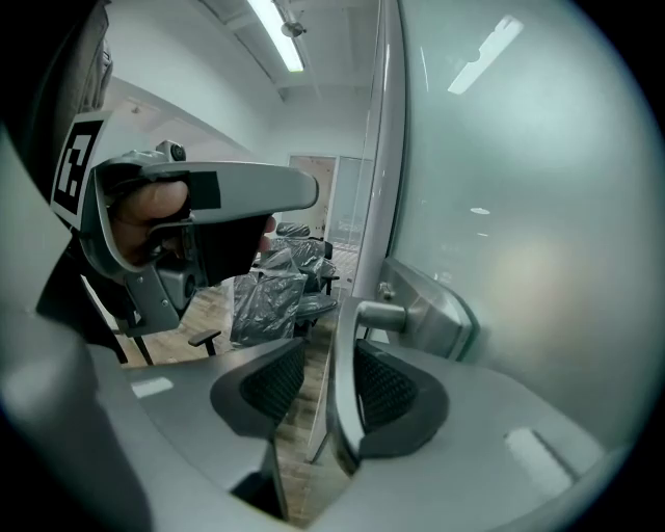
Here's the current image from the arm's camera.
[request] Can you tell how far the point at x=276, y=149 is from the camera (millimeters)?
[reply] 2568 mm
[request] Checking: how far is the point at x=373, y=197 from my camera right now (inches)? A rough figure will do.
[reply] 9 in
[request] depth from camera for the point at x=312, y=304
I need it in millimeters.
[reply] 1335 mm
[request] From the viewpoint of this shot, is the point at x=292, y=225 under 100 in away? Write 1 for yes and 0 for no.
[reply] 1
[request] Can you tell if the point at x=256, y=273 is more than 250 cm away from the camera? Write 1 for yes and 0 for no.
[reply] 0
